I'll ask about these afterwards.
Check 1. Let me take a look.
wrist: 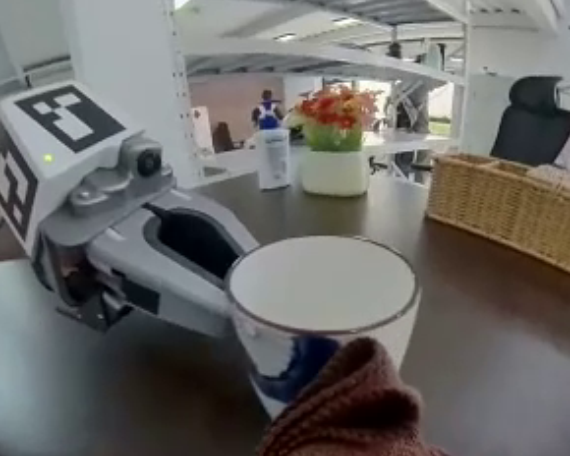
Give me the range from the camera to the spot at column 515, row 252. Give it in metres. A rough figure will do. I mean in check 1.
0.34 m

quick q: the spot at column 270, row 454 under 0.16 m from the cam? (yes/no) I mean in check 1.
Yes

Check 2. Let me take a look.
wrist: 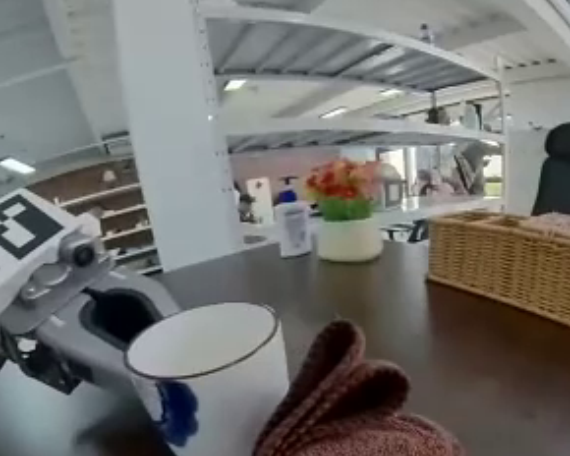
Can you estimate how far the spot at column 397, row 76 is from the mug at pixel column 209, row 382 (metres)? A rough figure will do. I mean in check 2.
2.41 m

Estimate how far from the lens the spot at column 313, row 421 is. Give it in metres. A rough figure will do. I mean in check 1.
0.08 m

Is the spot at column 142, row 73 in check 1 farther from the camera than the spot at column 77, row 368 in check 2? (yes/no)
Yes

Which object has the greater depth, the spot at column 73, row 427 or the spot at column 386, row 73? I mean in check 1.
The spot at column 386, row 73

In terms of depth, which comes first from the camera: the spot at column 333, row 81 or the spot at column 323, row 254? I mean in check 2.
The spot at column 323, row 254

